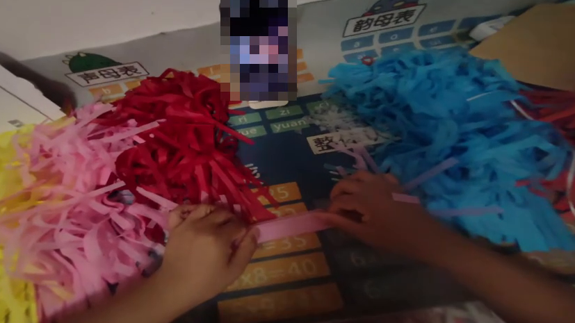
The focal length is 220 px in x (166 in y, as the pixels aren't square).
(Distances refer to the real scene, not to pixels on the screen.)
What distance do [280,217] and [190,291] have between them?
13.8cm

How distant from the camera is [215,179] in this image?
0.983 feet

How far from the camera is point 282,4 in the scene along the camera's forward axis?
236 mm

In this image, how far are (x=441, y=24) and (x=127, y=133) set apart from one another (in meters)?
0.591

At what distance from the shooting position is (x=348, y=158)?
341 mm

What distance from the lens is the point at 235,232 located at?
245mm

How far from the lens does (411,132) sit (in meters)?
0.347

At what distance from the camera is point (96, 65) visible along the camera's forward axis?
0.288 m

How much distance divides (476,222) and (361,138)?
181mm

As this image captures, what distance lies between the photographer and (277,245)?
0.952 feet

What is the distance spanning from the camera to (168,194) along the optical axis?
28.4 cm

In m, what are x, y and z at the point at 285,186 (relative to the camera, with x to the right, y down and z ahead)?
(-0.005, 0.046, 0.319)

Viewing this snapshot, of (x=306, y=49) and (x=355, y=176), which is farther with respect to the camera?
(x=306, y=49)

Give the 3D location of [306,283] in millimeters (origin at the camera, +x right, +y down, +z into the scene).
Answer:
(18, 184, 282)

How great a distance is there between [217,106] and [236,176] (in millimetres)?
159

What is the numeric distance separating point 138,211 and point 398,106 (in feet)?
1.360

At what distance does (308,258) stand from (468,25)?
22.52 inches

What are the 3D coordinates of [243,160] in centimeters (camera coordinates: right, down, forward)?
(-6.7, -0.3, 32.6)

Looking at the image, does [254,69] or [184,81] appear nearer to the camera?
[184,81]

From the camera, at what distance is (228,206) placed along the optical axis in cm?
29.2
